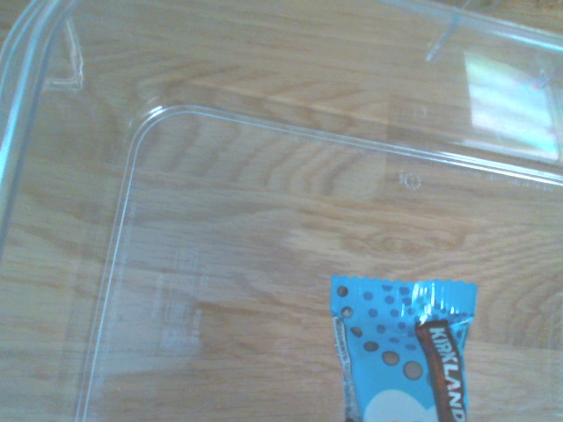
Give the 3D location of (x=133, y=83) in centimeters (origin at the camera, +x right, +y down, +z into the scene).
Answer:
(-5.9, -4.9, 21.3)

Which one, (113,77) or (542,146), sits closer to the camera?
(113,77)

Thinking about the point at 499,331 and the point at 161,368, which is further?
the point at 499,331

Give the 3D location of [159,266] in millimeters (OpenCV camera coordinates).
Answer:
(-47, 23, 203)

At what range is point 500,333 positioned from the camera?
8.82 inches

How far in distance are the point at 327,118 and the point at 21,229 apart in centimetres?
12.7

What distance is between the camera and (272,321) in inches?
8.16

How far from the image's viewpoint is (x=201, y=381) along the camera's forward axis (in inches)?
7.82

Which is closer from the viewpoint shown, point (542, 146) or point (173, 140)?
point (173, 140)

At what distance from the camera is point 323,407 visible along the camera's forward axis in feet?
0.674

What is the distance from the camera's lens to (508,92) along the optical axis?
24.5 centimetres

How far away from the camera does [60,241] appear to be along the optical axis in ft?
0.650

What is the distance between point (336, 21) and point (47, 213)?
143mm

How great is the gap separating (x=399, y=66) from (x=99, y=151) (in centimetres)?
13.2

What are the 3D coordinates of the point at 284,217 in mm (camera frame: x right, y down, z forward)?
(1, 5, 215)

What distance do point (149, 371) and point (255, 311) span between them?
0.044 meters

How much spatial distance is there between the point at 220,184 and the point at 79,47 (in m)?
0.077

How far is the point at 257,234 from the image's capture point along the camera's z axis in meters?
0.212

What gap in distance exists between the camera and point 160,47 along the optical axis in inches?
8.59

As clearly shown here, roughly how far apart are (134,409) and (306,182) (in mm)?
107

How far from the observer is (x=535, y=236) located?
23.5 cm
